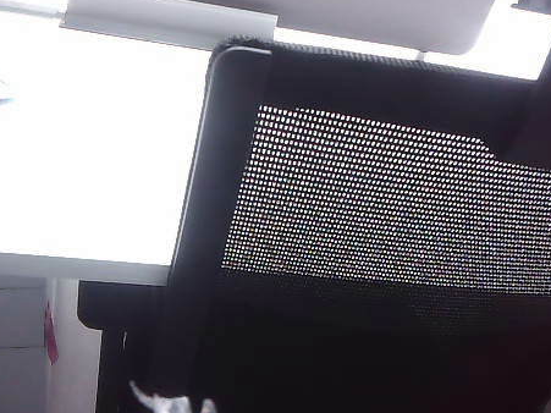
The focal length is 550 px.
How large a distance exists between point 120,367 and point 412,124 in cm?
43.7

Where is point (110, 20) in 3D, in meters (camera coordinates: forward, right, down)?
(1.035, -0.313, -0.353)

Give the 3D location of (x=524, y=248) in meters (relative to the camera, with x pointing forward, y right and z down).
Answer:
(0.440, 0.191, 0.032)

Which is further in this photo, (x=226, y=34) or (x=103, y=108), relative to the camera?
(x=226, y=34)

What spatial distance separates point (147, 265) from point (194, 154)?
17.4 centimetres

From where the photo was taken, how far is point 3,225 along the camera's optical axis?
0.484 metres

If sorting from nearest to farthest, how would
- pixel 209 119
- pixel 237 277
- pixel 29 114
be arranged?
pixel 209 119
pixel 237 277
pixel 29 114

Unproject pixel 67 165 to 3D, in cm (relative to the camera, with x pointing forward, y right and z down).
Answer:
(58.7, -22.4, -4.4)

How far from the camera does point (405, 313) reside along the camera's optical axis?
492 mm

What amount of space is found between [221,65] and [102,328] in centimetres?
38.5

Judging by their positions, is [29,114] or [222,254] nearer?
[222,254]

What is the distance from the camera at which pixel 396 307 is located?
48.5 centimetres

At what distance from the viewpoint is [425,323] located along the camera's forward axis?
0.506 m

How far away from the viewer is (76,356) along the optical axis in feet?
3.418

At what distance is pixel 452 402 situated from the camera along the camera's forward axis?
0.596 metres

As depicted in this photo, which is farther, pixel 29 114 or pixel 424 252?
pixel 29 114

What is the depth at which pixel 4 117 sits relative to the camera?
64.4cm

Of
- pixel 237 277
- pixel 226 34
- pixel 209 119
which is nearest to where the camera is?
pixel 209 119

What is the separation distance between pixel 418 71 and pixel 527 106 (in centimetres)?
6.0

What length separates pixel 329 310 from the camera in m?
0.482

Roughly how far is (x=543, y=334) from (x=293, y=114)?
36.7cm

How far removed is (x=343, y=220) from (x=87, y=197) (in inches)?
11.02

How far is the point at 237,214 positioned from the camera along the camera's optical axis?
39.0 centimetres
